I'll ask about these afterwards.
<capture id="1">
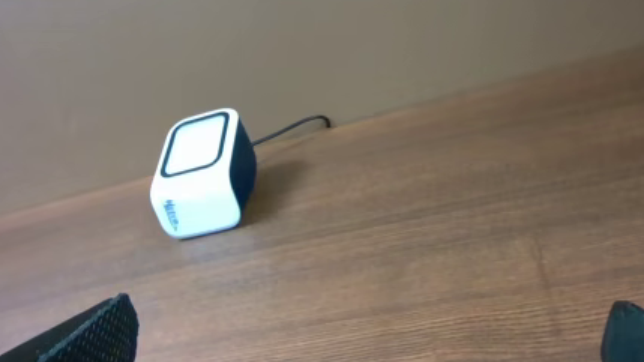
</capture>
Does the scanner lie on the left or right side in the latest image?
left
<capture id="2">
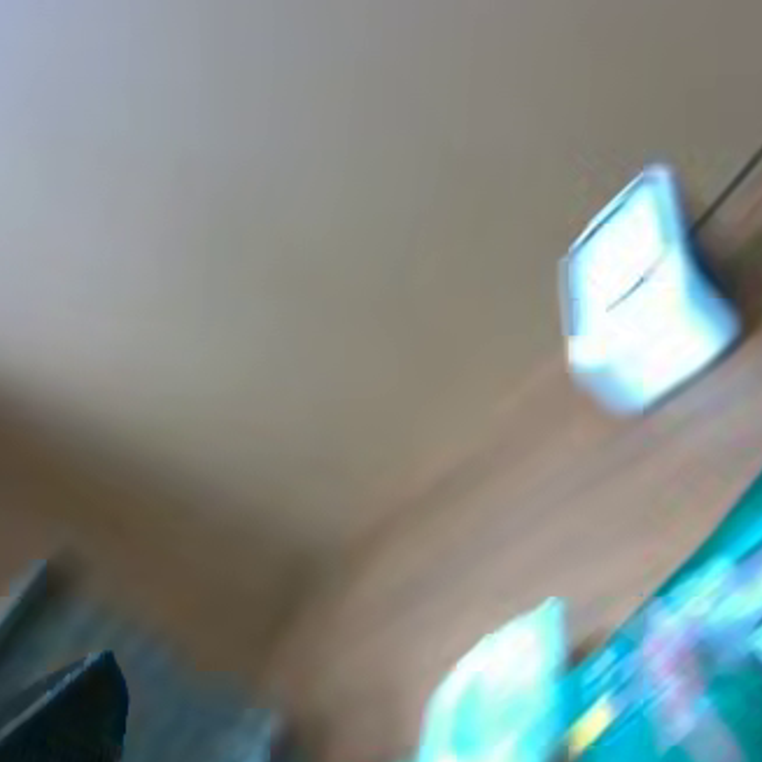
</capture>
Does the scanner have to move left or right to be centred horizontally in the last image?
left
